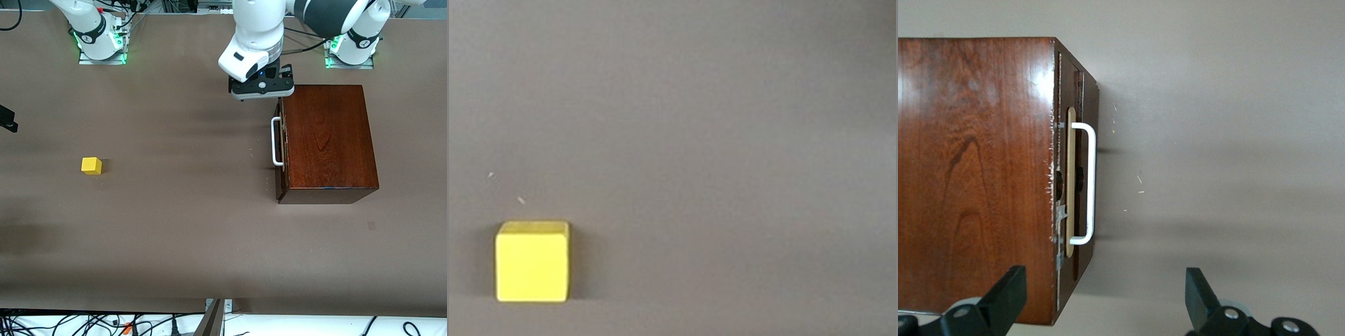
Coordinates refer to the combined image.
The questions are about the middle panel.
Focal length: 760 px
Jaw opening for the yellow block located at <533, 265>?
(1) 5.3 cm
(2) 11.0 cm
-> 1
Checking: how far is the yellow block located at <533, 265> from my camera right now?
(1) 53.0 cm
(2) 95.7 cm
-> 1
